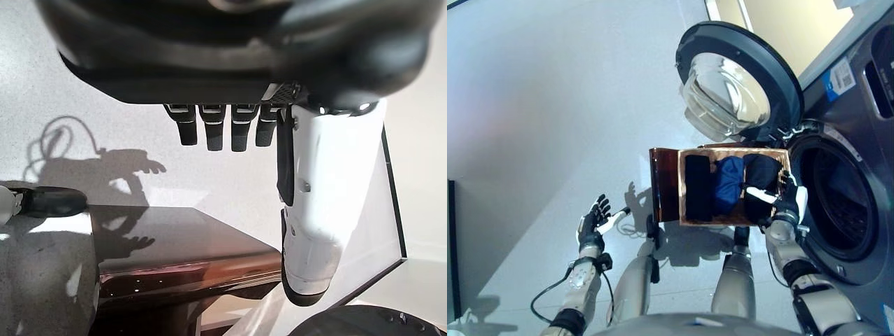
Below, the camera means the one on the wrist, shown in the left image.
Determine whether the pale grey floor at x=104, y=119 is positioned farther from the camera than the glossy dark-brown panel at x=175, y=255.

Yes.

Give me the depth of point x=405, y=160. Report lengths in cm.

134.0 cm.

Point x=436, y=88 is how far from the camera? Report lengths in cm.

115.4 cm.

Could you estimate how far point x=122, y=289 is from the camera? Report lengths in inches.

8.5 in.

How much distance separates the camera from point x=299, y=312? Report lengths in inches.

33.3 in.

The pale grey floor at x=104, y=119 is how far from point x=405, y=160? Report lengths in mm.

1562 mm.

